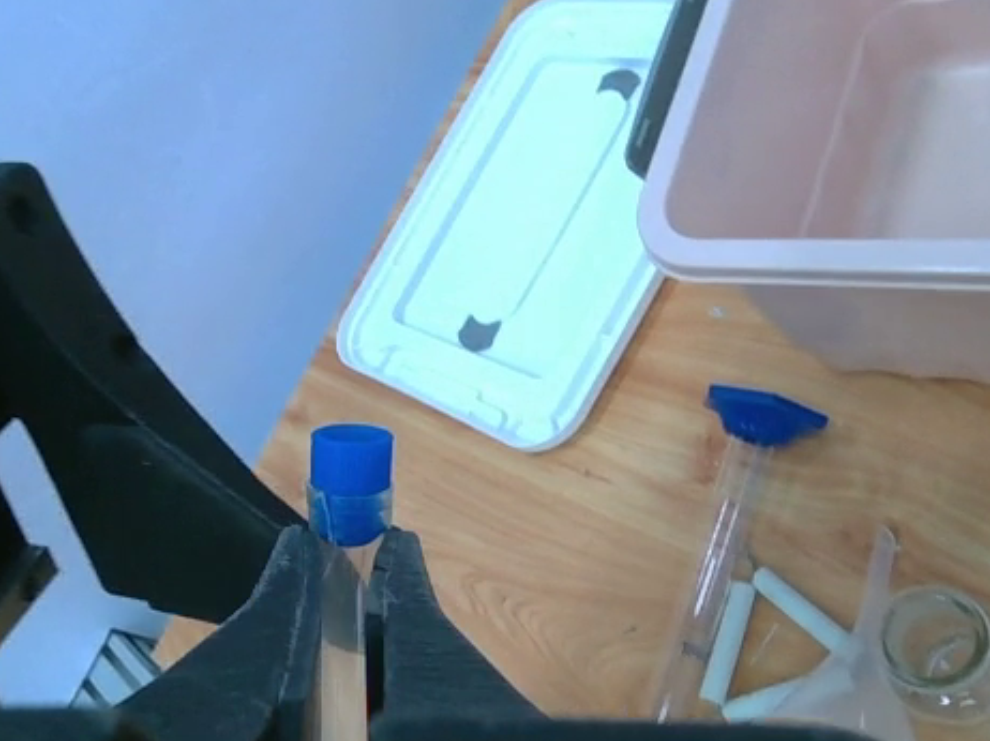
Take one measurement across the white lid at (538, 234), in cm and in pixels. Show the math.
Actual size ≈ 29.5 cm
Opposite edges: (440, 407), (671, 2)
Size in pixels = √((671 − 440)² + (407 − 2)²) = 466 px
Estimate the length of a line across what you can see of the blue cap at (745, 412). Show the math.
Actual size ≈ 4.7 cm
Opposite edges: (705, 399), (809, 434)
Size in pixels = √((809 − 705)² + (434 − 399)²) = 110 px
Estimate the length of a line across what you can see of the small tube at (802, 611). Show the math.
Actual size ≈ 4.4 cm
Opposite edges: (757, 574), (841, 643)
Size in pixels = √((841 − 757)² + (643 − 574)²) = 109 px
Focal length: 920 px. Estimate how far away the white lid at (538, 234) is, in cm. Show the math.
Distance from the camera = focal length × actual size ÷ size in pixels = 920 × 29.5 ÷ 466 = 58.2 cm
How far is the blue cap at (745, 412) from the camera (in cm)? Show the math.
Distance from the camera = focal length × actual size ÷ size in pixels = 920 × 4.7 ÷ 110 = 39.3 cm
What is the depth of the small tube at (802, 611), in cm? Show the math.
Distance from the camera = focal length × actual size ÷ size in pixels = 920 × 4.4 ÷ 109 = 37.1 cm
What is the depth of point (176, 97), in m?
0.610
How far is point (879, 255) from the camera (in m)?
0.281
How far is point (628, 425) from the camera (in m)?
0.489
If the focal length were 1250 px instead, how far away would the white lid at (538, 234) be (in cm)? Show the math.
Distance from the camera = focal length × actual size ÷ size in pixels = 1250 × 29.5 ÷ 466 = 79.1 cm
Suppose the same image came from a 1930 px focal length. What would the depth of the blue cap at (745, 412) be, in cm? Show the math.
Distance from the camera = focal length × actual size ÷ size in pixels = 1930 × 4.7 ÷ 110 = 82.5 cm
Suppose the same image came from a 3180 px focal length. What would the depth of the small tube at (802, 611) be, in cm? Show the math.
Distance from the camera = focal length × actual size ÷ size in pixels = 3180 × 4.4 ÷ 109 = 128.4 cm
